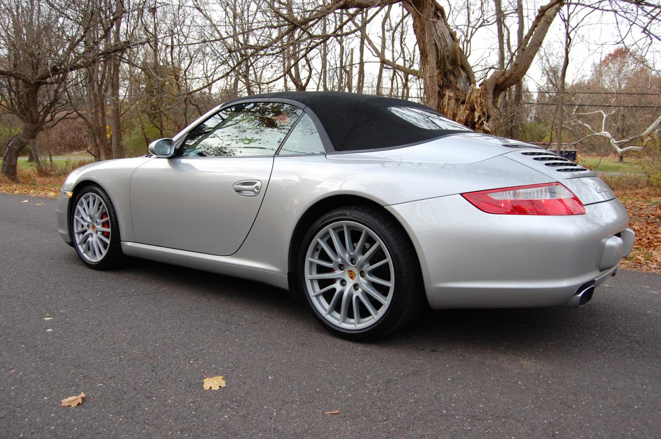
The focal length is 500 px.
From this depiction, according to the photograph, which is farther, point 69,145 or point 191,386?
point 69,145

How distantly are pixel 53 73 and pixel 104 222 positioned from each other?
12392 millimetres

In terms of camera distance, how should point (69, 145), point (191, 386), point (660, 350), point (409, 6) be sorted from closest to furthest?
point (191, 386)
point (660, 350)
point (409, 6)
point (69, 145)

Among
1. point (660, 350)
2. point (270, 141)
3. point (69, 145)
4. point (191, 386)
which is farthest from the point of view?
point (69, 145)

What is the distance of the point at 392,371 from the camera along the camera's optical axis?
250 centimetres

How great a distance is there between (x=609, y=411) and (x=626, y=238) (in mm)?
1189

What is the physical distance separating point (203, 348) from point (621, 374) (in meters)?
2.16

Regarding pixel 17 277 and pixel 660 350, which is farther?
pixel 17 277

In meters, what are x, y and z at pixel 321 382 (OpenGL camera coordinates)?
(-0.04, -0.77, -2.39)

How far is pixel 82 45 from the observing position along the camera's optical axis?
14.0m

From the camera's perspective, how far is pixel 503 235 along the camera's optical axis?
2412 mm

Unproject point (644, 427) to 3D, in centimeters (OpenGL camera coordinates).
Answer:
(125, -83, -200)

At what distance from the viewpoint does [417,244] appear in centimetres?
260

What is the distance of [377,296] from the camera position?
2744mm

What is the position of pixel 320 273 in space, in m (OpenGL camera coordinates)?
(-0.06, -0.33, -3.04)

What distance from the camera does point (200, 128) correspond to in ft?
12.8

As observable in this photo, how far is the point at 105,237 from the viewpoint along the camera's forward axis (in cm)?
422

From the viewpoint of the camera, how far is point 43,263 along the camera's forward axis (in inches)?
179

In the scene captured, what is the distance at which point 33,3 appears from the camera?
13680 mm

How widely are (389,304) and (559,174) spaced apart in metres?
1.12

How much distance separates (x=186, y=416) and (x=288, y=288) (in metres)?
1.19

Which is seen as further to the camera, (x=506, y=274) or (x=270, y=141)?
(x=270, y=141)

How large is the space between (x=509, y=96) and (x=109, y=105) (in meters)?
19.6
